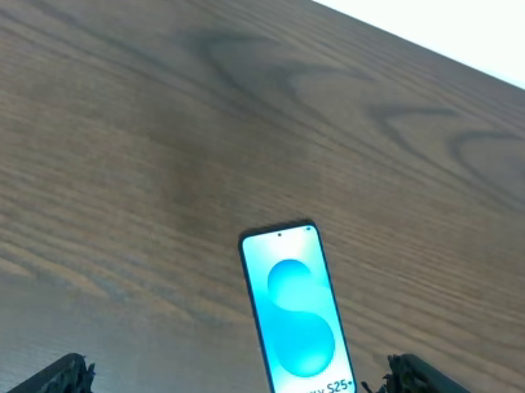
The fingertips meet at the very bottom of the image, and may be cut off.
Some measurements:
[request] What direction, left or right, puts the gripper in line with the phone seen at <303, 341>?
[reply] Right
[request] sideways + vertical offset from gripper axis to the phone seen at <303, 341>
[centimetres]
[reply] 5.7 cm right, then 17.2 cm down
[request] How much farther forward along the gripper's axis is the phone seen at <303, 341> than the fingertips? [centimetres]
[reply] About 21.1 cm
